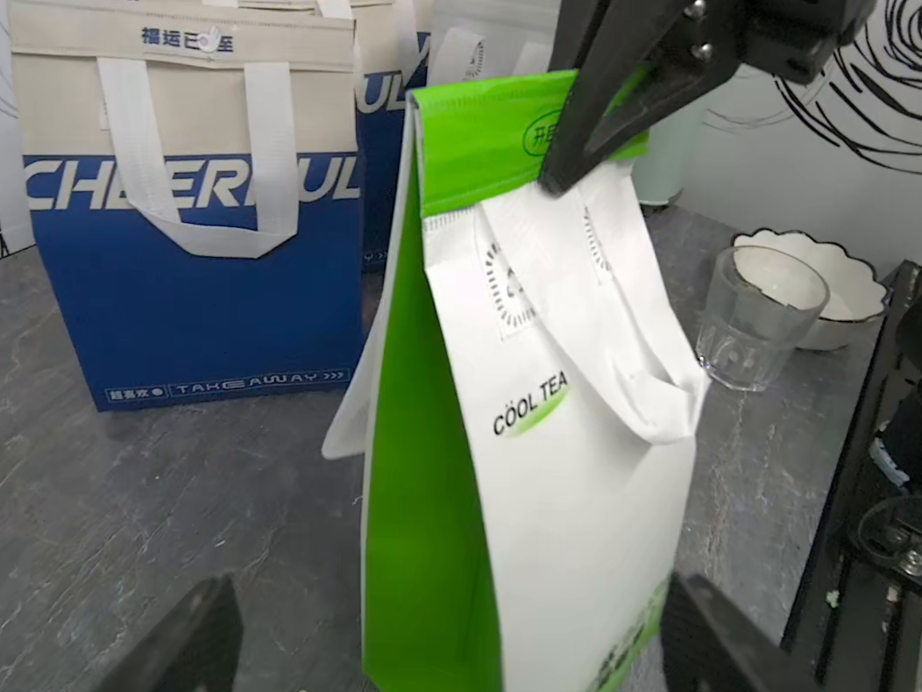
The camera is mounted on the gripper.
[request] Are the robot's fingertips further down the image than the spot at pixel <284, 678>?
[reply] No.
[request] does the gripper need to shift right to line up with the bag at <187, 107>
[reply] No
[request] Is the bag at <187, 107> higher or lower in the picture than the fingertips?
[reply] The bag at <187, 107> is higher in the picture.
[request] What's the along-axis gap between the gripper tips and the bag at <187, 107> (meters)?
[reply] Estimated 0.298 m.
